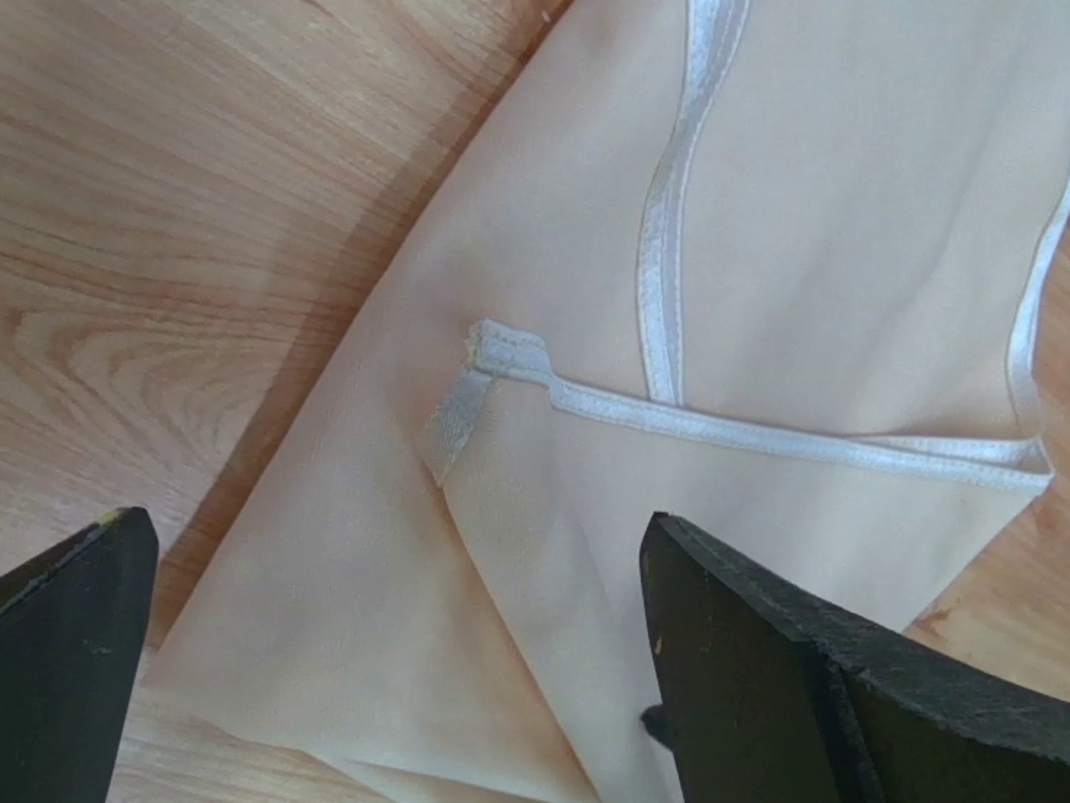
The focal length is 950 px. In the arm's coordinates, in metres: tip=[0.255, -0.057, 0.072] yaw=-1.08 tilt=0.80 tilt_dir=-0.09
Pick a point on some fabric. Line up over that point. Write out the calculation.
Fabric: pixel (729, 248)
Where the gripper would land: (250, 440)
Offset right in the picture: about 0.137 m
Offset up in the picture: about 0.038 m
Picture right, in the arm's axes = (cos(yaw), sin(yaw)) = (cos(-1.08), sin(-1.08)) = (0.471, -0.882)
Picture up, in the arm's axes = (-sin(yaw), cos(yaw)) = (0.882, 0.471)
Move = offset right * picture right + offset up * picture up = 0.137 * (0.471, -0.882) + 0.038 * (0.882, 0.471) = (0.098, -0.103) m
New position = tip + move = (0.255, -0.057) + (0.098, -0.103) = (0.353, -0.160) m
Length of the move = sqrt(0.098^2 + (-0.103)^2) = 0.142 m
Lined up before moving (within 0.02 m)? 0.142 >= 0.02, so no
